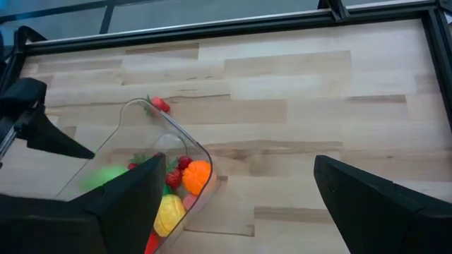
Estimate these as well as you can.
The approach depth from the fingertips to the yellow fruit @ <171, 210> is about 17.1 centimeters.
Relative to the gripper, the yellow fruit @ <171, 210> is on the left.
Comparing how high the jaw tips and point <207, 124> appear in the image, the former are lower.
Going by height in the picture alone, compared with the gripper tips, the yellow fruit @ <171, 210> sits lower.
